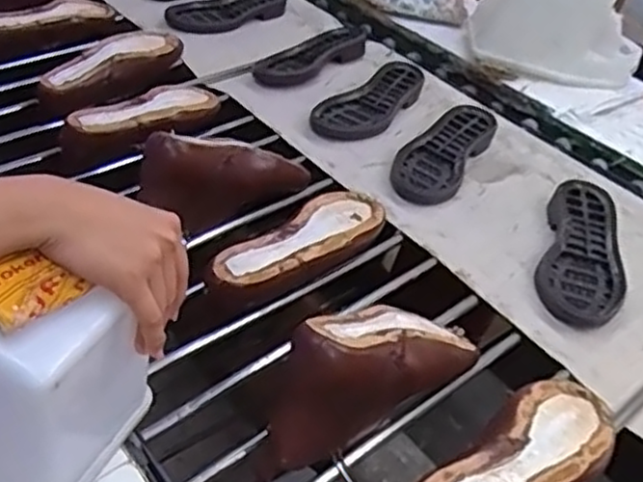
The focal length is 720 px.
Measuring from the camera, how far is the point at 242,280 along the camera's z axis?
721mm

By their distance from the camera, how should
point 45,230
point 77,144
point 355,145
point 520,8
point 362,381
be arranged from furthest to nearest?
1. point 520,8
2. point 355,145
3. point 77,144
4. point 362,381
5. point 45,230

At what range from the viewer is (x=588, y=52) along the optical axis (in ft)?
3.971

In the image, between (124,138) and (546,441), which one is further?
(124,138)

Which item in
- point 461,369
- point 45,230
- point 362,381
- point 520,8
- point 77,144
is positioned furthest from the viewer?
point 520,8

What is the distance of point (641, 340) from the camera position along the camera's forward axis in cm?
86.7

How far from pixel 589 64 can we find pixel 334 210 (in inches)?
24.79

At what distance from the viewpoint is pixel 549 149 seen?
1134mm

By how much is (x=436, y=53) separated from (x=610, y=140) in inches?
13.03

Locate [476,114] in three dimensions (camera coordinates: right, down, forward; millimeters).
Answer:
(220, -188, 1111)

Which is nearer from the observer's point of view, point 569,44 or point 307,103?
point 307,103

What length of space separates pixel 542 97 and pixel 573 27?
0.113 m

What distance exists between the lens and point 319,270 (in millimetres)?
787

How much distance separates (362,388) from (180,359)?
180 mm

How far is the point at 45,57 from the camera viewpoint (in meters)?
1.061

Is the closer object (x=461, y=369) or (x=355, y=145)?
(x=461, y=369)

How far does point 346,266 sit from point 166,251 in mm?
404

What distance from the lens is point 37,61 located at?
1.045 m

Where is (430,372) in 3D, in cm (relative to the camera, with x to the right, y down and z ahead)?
(9.4, 11.8, 70.0)

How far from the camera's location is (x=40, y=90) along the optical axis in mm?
948

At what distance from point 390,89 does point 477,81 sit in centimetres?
16.9

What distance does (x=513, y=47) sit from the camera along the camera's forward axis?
3.905ft

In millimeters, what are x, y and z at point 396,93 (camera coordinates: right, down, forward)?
(111, -227, 1136)
